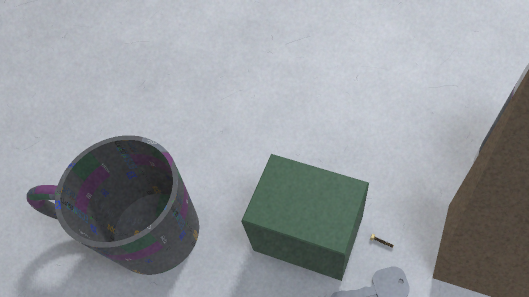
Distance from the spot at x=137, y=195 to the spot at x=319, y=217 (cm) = 15.7
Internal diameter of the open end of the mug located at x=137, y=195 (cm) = 7.1
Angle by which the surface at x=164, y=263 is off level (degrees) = 86
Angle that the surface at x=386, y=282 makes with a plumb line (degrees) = 90
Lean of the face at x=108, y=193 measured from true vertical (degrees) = 4
